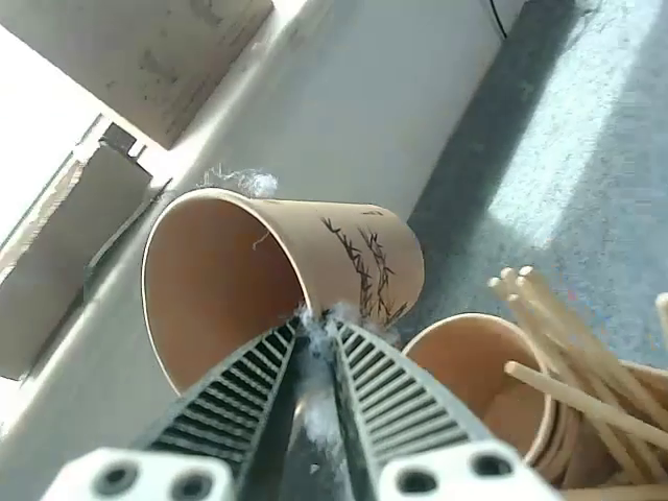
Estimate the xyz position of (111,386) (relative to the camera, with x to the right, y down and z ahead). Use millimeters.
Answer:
(-176, 107, 372)

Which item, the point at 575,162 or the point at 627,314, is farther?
the point at 575,162

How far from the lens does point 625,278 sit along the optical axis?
0.361m

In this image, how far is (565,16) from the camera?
1.871ft

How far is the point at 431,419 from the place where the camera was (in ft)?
0.295

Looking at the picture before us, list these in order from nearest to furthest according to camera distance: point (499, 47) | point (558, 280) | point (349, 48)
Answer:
1. point (558, 280)
2. point (349, 48)
3. point (499, 47)

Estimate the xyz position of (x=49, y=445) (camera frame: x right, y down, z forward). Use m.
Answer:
(-0.209, 0.143, 0.346)

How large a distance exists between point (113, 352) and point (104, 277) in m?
0.061

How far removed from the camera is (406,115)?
54.8cm

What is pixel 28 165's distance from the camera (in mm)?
620

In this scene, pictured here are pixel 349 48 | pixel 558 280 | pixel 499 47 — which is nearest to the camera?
pixel 558 280

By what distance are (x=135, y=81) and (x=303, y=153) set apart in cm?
16.0

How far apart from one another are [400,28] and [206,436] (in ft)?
1.733

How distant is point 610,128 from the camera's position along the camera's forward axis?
441 millimetres

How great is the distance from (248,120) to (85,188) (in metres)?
0.144

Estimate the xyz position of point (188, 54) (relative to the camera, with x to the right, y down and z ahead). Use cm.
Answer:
(-13.2, -17.7, 42.8)

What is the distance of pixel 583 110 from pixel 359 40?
23.8cm

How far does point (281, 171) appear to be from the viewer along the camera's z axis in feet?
1.484

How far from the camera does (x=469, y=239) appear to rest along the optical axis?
0.487 meters

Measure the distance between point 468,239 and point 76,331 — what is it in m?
0.362

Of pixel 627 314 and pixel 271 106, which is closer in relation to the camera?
pixel 627 314

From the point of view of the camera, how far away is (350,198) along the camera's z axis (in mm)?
511
